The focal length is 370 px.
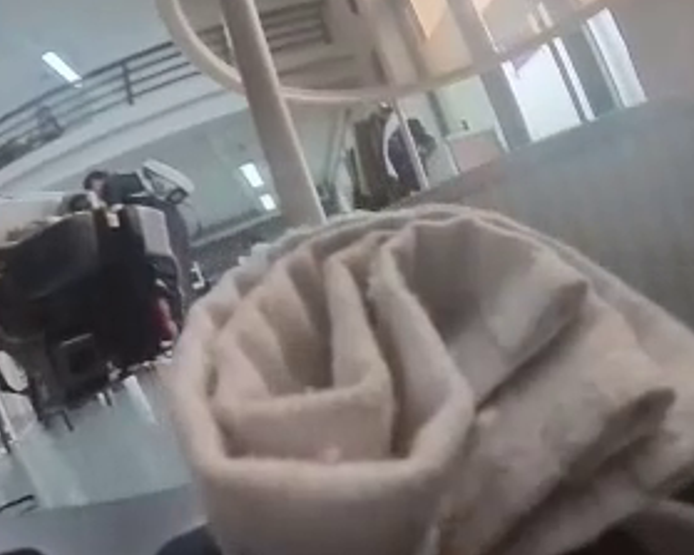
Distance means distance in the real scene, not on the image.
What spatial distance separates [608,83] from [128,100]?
527.2cm

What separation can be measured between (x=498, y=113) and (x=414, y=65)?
4.569ft

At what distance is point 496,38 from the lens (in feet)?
7.182

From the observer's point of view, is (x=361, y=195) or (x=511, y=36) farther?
(x=361, y=195)

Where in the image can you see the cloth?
[404,354]

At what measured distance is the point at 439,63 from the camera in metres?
3.139

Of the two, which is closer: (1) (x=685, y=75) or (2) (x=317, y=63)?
(1) (x=685, y=75)

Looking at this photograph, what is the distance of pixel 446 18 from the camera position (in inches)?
107.26

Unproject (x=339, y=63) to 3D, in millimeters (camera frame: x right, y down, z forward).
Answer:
(-157, -2730, 4413)

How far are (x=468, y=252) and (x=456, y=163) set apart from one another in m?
2.632

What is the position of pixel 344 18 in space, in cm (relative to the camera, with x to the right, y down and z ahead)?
(-11.6, -313.5, 401.8)

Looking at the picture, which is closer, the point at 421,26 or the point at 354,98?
the point at 354,98

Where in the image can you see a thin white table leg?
(259,68)

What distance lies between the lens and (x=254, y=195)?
5727 millimetres

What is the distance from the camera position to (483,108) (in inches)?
106.26

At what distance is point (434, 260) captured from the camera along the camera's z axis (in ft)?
0.269

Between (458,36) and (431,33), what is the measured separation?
0.501 metres

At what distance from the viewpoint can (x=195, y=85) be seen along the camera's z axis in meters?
4.226

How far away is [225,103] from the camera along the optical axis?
432.4 cm
